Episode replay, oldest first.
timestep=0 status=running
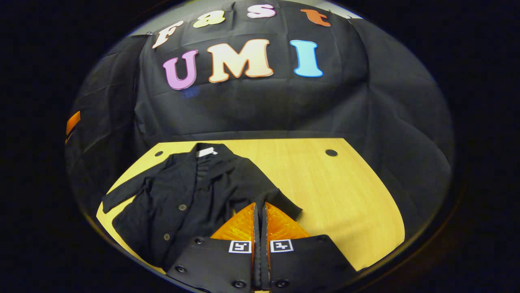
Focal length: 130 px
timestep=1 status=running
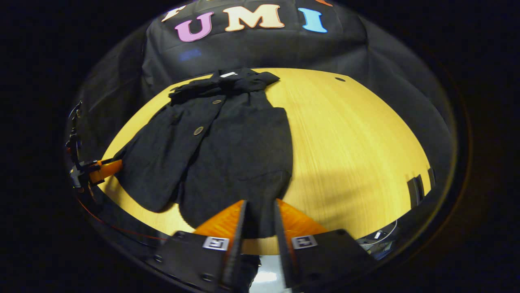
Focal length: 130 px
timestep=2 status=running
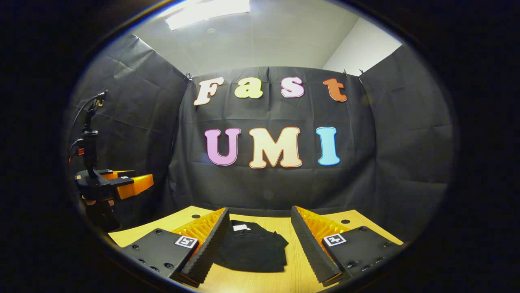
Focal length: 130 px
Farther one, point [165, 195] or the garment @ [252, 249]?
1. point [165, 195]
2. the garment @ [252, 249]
1
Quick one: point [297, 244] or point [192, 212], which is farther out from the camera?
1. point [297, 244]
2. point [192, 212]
2
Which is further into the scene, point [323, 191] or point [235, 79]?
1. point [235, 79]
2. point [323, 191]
1
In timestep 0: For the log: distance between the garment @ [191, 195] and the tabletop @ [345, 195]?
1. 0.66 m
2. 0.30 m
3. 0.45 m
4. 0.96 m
3
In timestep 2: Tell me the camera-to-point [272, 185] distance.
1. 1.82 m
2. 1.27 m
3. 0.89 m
3
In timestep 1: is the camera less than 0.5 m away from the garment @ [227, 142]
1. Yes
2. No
1
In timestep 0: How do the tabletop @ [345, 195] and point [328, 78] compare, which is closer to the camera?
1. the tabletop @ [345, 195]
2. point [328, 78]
1
